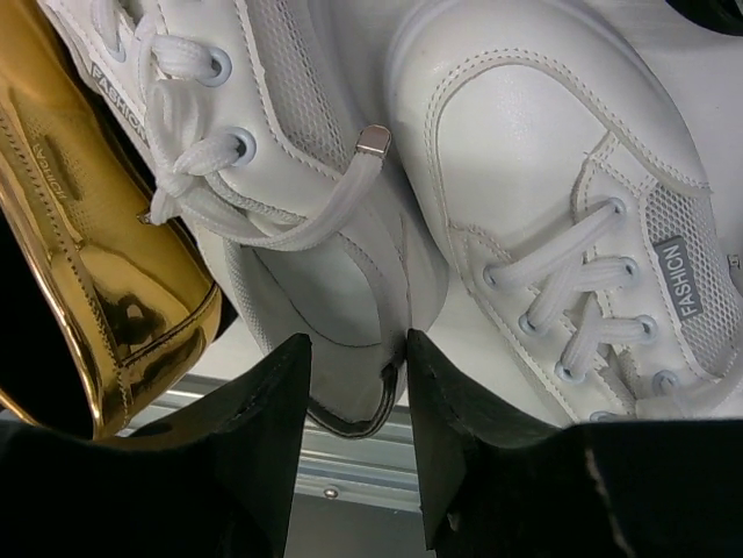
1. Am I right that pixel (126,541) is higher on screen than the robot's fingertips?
no
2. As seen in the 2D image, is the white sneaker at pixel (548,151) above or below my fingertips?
above
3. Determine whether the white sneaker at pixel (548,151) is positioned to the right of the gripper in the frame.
yes
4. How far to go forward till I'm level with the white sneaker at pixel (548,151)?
0.034 metres
